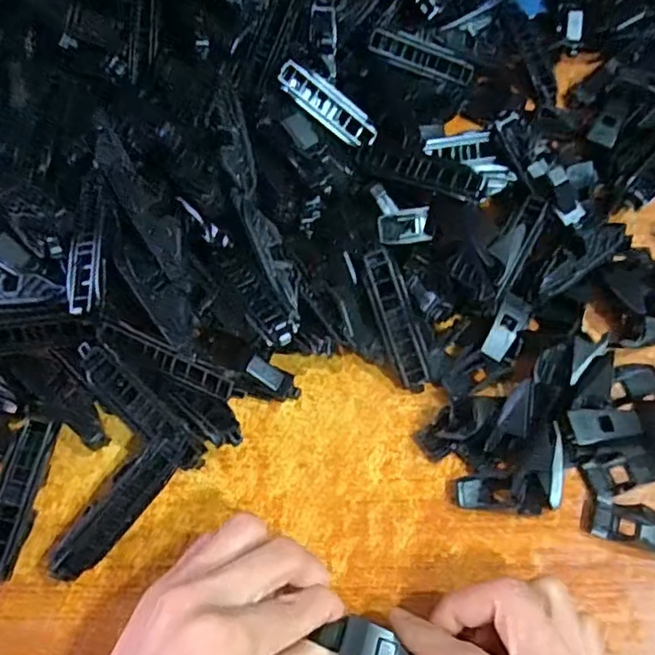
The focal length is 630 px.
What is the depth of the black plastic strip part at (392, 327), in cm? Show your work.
Edge pixels: (372, 249), (422, 390)
Physical span ≈ 7.9 cm
Apparent span = √((422 - 372)² + (390 - 249)²) = 150 px
Distance from the camera = focal length × physical span / apparent span = 630 × 7.9 / 150 = 33.2 cm
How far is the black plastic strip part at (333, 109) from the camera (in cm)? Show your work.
Edge pixels: (281, 67), (373, 143)
Physical span ≈ 7.1 cm
Apparent span = √((373 - 281)² + (143 - 67)²) = 119 px
Distance from the camera = focal length × physical span / apparent span = 630 × 7.1 / 119 = 37.6 cm
